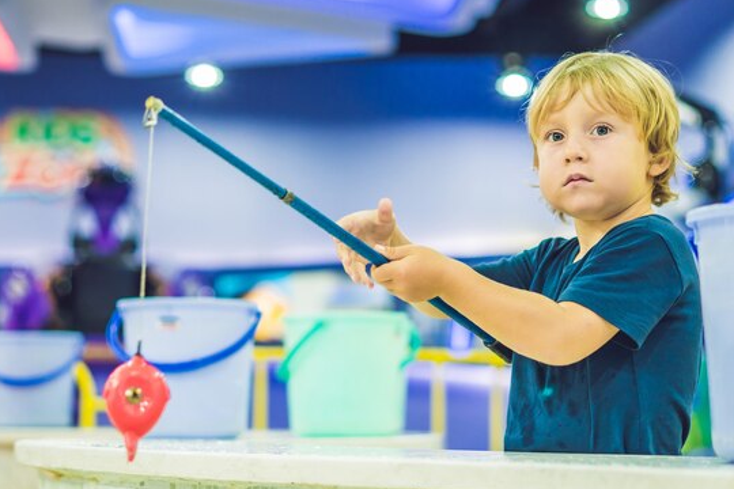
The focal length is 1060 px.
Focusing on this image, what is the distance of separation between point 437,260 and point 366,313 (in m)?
1.56

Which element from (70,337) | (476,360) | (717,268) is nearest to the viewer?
(717,268)

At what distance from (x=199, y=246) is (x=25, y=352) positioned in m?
4.72

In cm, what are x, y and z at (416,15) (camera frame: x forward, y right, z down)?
(647, 30, -139)

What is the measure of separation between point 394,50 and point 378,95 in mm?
366

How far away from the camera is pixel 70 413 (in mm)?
3482

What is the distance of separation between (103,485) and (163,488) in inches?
4.0

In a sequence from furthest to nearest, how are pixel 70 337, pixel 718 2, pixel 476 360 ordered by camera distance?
1. pixel 718 2
2. pixel 476 360
3. pixel 70 337

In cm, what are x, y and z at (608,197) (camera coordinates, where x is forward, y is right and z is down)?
(132, 30, -6)

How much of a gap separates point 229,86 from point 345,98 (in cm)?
92

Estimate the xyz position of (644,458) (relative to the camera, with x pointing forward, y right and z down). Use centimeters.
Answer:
(103, 27, 21)

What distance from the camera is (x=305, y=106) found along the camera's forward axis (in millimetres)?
8313

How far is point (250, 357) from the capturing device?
91.5 inches

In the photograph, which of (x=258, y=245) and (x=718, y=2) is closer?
(x=718, y=2)

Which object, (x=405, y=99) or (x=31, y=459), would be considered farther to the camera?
(x=405, y=99)

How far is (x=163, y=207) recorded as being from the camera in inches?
320

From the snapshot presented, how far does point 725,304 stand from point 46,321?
6.21m

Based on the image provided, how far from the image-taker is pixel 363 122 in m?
8.24

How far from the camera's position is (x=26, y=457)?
1.33 metres

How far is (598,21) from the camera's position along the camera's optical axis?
7889 mm

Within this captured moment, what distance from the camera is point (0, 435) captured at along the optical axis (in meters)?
2.90

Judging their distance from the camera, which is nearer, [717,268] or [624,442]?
[717,268]

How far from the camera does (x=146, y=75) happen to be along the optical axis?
8.34m
